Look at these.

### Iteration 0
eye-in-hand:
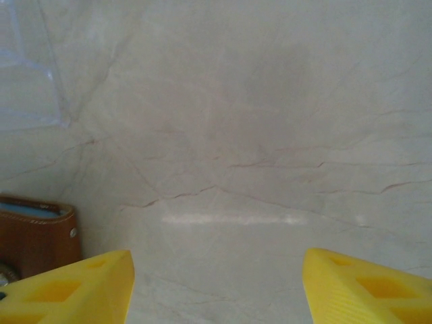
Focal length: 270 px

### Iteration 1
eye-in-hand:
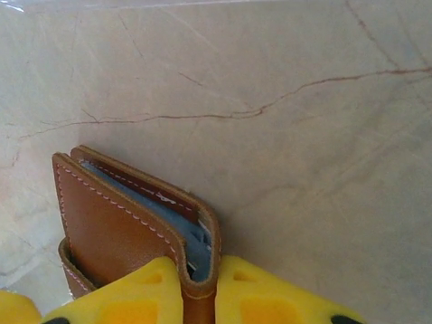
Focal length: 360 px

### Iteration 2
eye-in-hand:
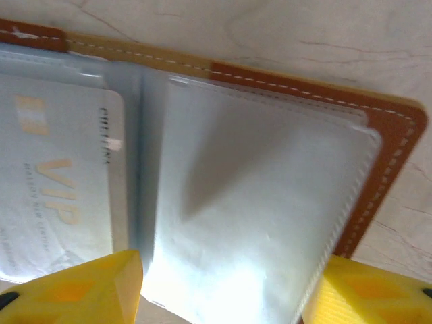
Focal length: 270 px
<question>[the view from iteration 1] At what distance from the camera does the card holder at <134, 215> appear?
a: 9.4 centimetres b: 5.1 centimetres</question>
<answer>a</answer>
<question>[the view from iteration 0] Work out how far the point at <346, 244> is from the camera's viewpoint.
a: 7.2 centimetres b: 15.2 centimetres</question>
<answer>b</answer>
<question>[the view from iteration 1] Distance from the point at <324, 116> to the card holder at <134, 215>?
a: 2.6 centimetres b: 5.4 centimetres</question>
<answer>b</answer>
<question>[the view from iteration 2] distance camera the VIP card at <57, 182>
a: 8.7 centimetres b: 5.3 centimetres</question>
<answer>a</answer>
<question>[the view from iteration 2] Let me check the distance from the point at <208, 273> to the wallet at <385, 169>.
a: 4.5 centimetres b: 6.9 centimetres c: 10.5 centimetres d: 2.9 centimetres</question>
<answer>b</answer>
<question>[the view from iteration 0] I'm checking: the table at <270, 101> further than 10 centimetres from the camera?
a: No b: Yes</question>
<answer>b</answer>
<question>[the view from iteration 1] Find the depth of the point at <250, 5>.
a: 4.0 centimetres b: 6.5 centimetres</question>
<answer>b</answer>
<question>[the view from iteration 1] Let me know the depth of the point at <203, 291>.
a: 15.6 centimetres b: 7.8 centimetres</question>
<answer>b</answer>
